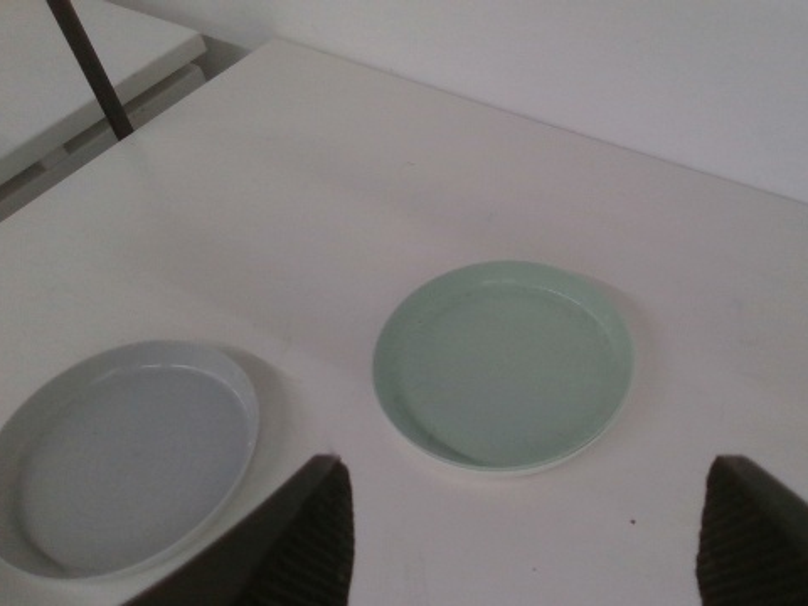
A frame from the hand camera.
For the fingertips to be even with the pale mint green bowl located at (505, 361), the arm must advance 40.5 cm.
